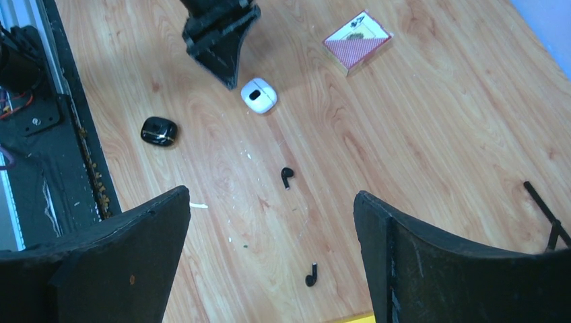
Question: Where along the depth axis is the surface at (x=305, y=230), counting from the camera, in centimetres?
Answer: 41.6 centimetres.

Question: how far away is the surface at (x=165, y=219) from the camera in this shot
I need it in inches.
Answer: 4.7 inches.

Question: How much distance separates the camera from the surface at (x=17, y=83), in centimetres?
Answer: 44.9 centimetres.

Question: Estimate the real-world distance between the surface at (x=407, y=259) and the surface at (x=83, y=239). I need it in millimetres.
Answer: 95 millimetres.

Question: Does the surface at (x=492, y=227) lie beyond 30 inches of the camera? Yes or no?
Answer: No.

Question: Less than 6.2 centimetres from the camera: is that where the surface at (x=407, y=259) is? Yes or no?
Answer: No.

